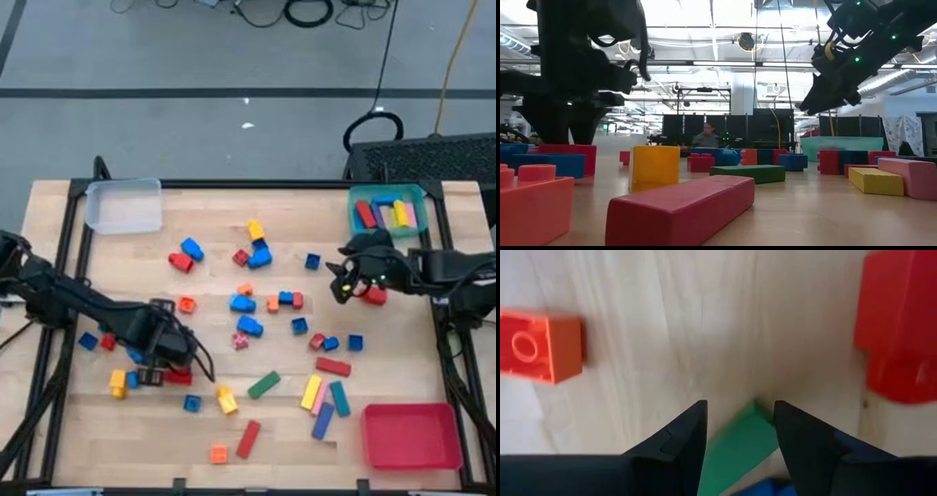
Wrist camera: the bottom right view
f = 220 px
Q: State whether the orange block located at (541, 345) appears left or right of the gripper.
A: left
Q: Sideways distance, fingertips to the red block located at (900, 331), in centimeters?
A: 5.1 right
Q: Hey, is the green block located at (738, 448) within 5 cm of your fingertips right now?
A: Yes.
